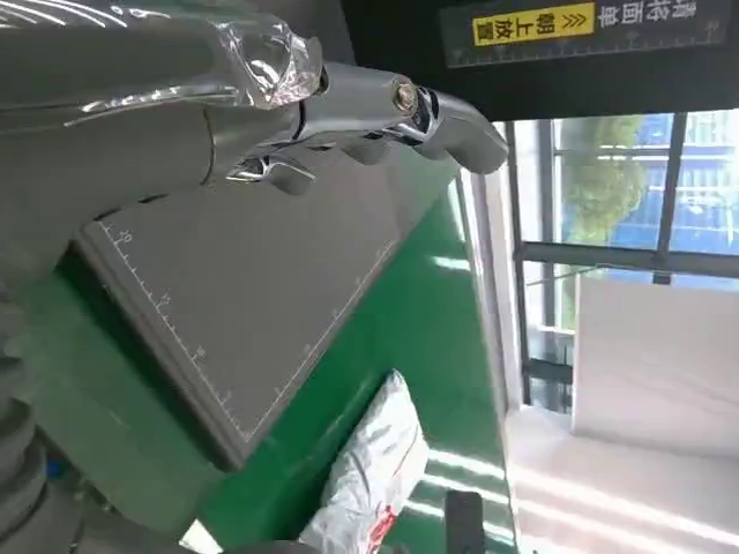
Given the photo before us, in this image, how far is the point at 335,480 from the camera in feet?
1.788

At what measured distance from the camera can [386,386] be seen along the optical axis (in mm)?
642

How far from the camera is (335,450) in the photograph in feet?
1.852

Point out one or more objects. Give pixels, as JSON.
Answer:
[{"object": "parcel", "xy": [374, 461]}]

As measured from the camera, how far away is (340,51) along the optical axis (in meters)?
0.441

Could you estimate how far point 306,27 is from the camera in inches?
15.99
